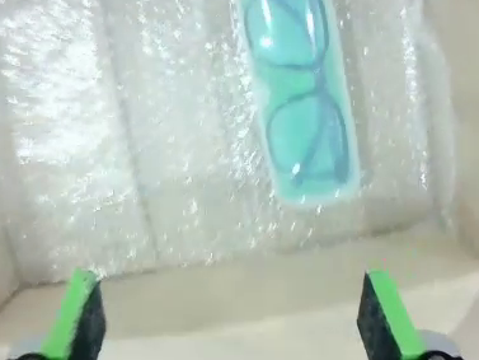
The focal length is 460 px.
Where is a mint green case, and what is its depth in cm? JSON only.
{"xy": [287, 15], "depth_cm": 27.4}
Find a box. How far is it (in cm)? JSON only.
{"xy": [220, 346], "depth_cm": 25.9}
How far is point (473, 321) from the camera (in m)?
0.373
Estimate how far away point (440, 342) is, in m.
0.101
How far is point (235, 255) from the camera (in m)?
0.333
